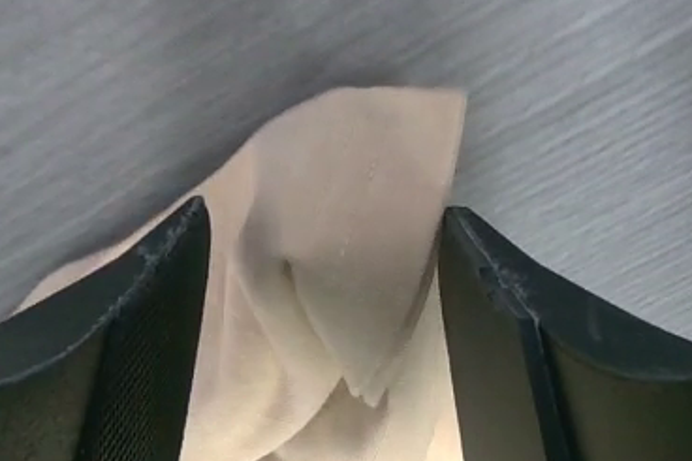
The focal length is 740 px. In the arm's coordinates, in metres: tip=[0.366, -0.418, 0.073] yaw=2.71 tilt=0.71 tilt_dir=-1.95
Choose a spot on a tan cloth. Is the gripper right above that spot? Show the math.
Tan cloth: pixel (320, 454)
Spot straight below the gripper: (331, 207)
Gap right in the picture ≈ -0.003 m
Gap up in the picture ≈ -0.067 m
Picture right, in the arm's axes = (cos(yaw), sin(yaw)) = (cos(2.71), sin(2.71)) = (-0.908, 0.418)
Picture up, in the arm's axes = (-sin(yaw), cos(yaw)) = (-0.418, -0.908)
Move = gap right * picture right + gap up * picture up = -0.003 * (-0.908, 0.418) + (-0.067) * (-0.418, -0.908) = (0.031, 0.060) m
New position = tip + move = (0.366, -0.418) + (0.031, 0.060) = (0.397, -0.358) m
Distance to move = sqrt(0.031^2 + 0.060^2) = 0.068 m
Lined up (within 0.02 m)? 0.068 >= 0.02, so no
